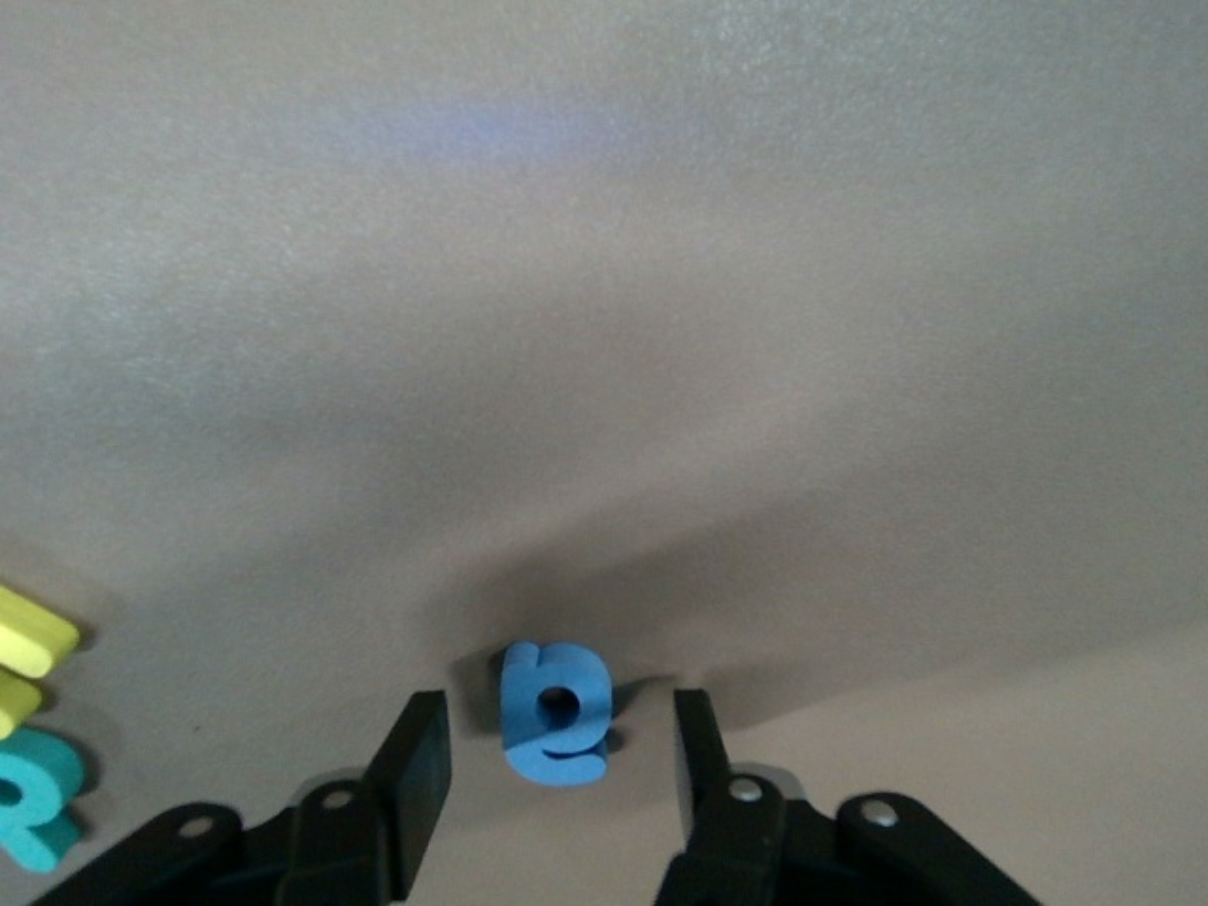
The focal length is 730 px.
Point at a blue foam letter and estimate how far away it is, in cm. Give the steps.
Position in the image: (555, 687)
Endpoints: (555, 644), (555, 784)
Size in pixels = 784 - 644 = 140 px
Real size ≈ 3.1 cm
Depth = focal length · real size / size in pixels = 730 · 3.1 / 140 = 16.2 cm
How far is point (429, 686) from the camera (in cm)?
16.3
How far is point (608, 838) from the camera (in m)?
0.179
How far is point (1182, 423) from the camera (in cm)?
14.2
